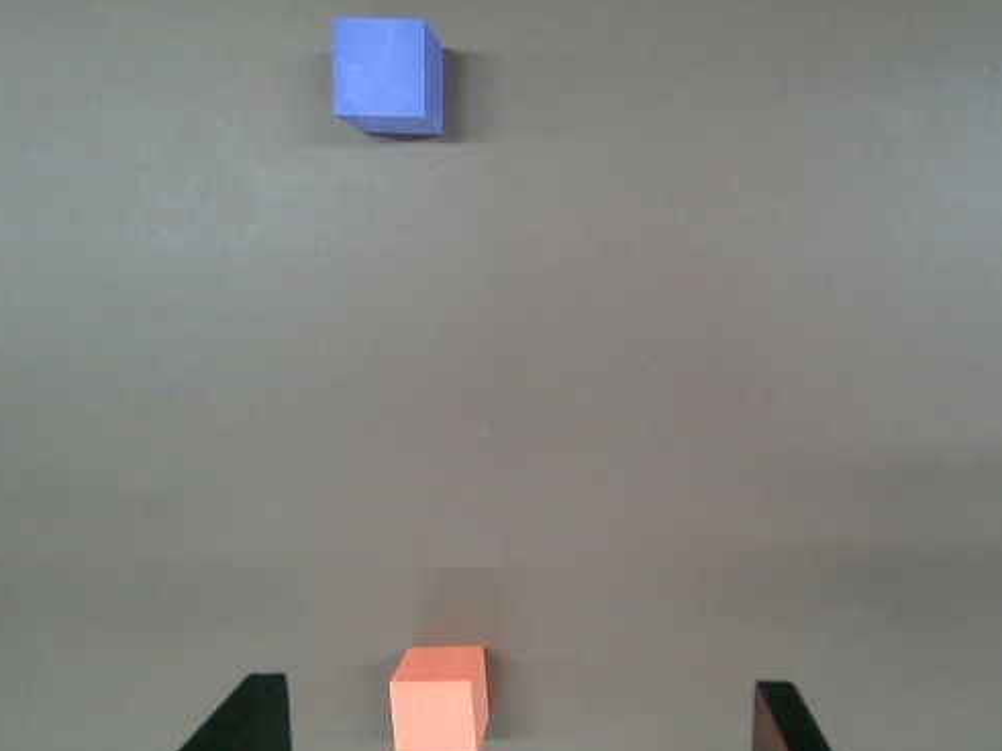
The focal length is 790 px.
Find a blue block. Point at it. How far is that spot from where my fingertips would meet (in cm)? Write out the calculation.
Where the fingertips would meet: at (528, 694), depth ≈ 16.4 cm
Blue block: at (386, 62), depth ≈ 50.4 cm
Ahead = object depth − fingertip depth = 50.4 − 16.4 = 34.0 cm
Right of the fingertips ≈ -11.4 cm
Down from the fingertips ≈ -28.1 cm
Total distance = √(ahead² + right² + down²) = √(34.0² + (-11.4)² + (-28.1)²) = 45.6 cm
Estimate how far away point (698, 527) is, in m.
0.608
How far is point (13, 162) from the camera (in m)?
0.574
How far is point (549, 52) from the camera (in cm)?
55.6
